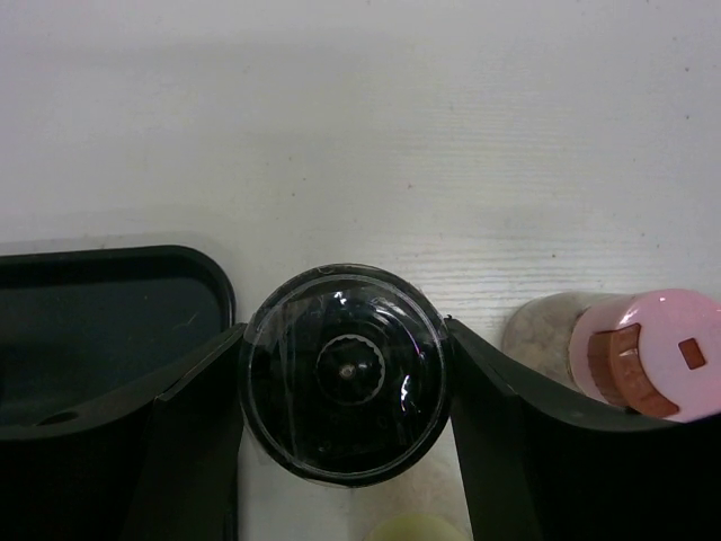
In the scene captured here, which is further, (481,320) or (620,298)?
(481,320)

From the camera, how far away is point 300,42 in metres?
0.290

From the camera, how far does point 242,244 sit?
0.883 feet

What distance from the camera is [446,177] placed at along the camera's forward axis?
270 millimetres

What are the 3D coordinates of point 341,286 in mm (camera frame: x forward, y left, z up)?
(124, 6, -3)

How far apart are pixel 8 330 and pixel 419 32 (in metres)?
0.319

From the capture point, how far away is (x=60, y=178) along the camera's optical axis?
0.282 meters

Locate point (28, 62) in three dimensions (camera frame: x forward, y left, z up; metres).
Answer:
(0.298, 0.227, 0.144)

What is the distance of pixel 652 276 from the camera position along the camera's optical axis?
0.832 feet

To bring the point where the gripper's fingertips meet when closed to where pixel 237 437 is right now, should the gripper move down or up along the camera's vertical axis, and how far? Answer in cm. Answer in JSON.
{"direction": "down", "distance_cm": 2.7}

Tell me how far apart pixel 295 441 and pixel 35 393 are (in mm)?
229

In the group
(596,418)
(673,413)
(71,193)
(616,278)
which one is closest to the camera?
(596,418)

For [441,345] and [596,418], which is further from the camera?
[441,345]

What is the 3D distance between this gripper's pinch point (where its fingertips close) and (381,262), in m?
0.118

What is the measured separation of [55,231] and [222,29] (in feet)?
0.559

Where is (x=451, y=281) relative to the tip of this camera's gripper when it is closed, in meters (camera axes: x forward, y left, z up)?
(0.110, -0.057, 0.015)

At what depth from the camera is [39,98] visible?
11.54 inches

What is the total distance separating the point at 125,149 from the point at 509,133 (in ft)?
0.801

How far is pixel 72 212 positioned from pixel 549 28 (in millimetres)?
327

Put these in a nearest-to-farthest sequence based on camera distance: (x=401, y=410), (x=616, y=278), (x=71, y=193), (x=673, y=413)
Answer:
(x=401, y=410)
(x=673, y=413)
(x=616, y=278)
(x=71, y=193)

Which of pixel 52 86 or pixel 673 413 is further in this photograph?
pixel 52 86

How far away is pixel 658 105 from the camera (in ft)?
0.888

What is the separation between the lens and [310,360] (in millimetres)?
119

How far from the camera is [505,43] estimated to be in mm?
283

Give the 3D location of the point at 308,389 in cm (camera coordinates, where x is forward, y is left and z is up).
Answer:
(11.8, 1.4, -3.1)

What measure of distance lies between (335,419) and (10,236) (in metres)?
0.276

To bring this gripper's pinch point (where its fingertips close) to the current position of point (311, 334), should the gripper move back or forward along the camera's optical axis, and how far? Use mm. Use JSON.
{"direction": "back", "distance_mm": 28}
